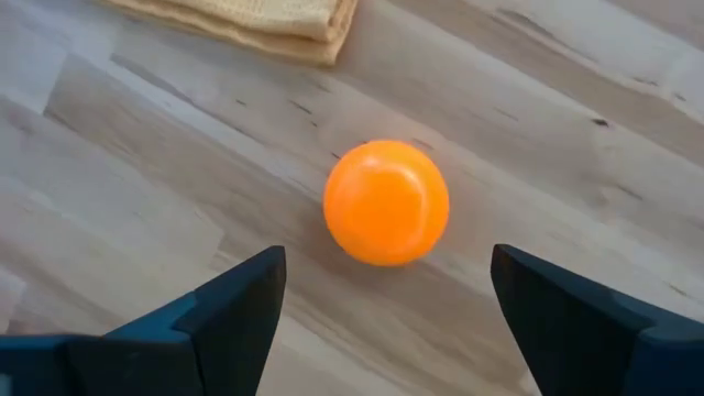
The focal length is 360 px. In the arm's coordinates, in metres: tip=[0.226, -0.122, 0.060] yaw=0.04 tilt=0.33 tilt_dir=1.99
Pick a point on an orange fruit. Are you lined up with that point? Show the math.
Orange fruit: pixel (386, 202)
Going straight down, the gripper lands at: (391, 242)
Gap right in the image ≈ -0.001 m
Gap up in the image ≈ 0.016 m
Image right, in the arm's axes = (cos(yaw), sin(yaw)) = (cos(0.04), sin(0.04)) = (0.999, 0.040)
Image up, in the arm's axes = (-sin(yaw), cos(yaw)) = (-0.040, 0.999)
Move = gap right × image right + gap up × image up = -0.001 × (0.999, 0.040) + 0.016 × (-0.040, 0.999) = (-0.002, 0.016) m
New position = tip + move = (0.226, -0.122) + (-0.002, 0.016) = (0.224, -0.106) m
Length of the move = √((-0.002)² + 0.016²) = 0.016 m
Lined up (within 0.02 m)? 0.016 < 0.02, so yes
